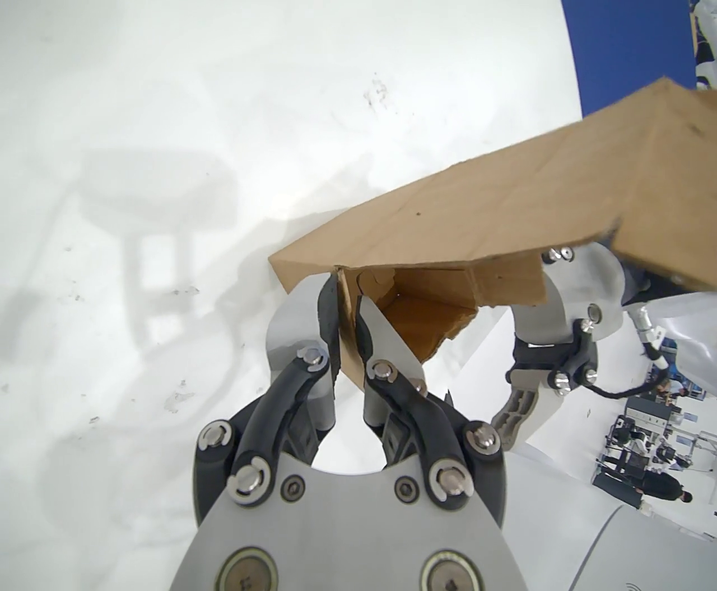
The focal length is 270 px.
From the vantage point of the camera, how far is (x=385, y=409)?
0.081m

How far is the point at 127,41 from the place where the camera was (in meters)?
0.114

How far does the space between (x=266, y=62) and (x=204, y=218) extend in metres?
0.099

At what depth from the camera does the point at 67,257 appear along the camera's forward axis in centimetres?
11.7

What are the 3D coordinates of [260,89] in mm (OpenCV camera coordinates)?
(-52, -124, 150)

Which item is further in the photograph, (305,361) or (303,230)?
(303,230)

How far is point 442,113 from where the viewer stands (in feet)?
0.757

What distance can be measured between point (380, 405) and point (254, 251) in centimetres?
12.3

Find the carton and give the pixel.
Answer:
(503, 211)

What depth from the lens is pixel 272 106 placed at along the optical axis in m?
0.155

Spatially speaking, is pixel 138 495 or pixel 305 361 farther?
pixel 138 495

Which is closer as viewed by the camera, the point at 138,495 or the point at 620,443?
the point at 138,495

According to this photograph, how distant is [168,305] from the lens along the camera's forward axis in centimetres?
14.4

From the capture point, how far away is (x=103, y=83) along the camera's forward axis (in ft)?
0.368

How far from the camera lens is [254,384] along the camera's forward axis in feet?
0.585

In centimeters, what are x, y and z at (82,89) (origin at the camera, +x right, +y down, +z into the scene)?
(-12.2, -9.8, 10.8)

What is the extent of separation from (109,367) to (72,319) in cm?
3.0

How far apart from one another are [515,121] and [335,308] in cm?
33.6
